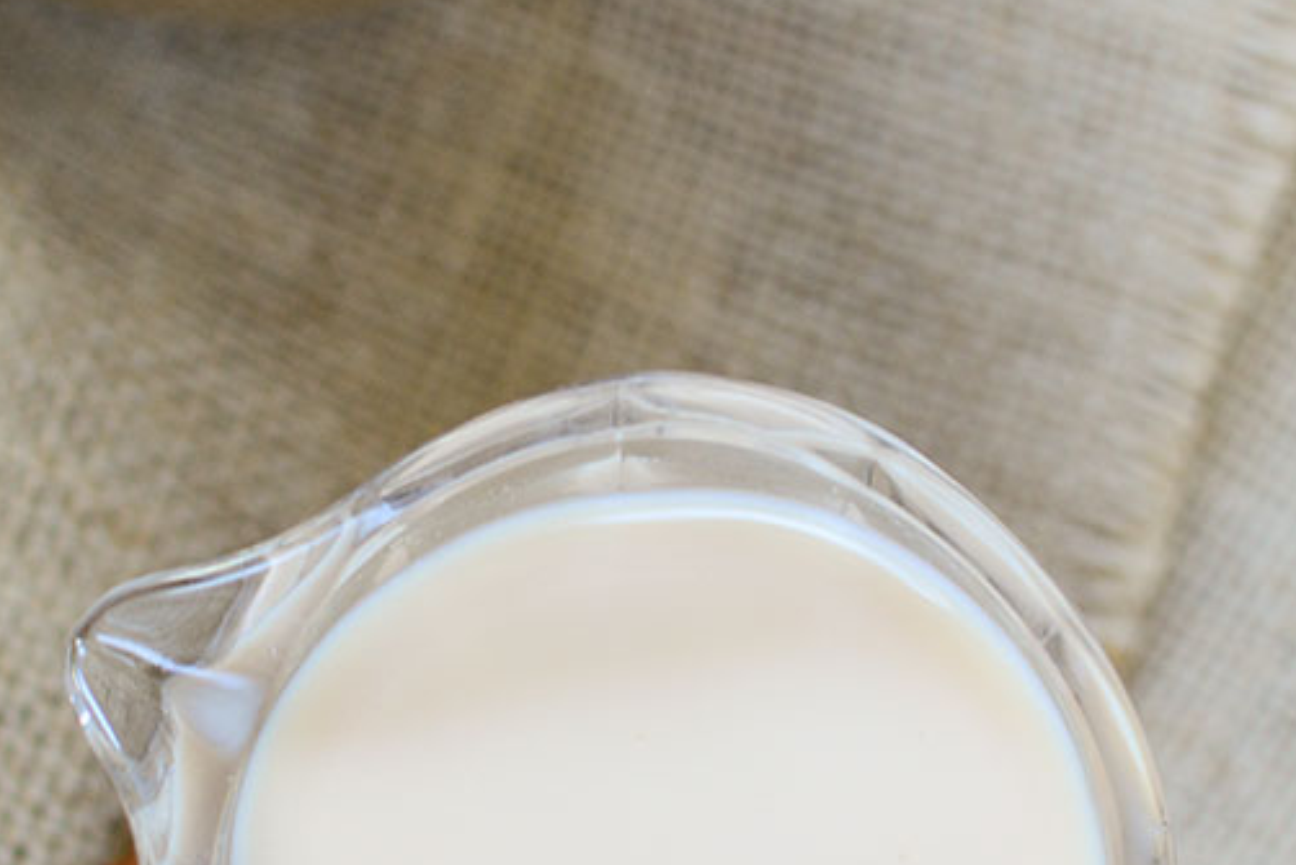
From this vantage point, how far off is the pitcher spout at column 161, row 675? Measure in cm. 33.3cm
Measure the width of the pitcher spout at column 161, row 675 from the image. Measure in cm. 1.9cm
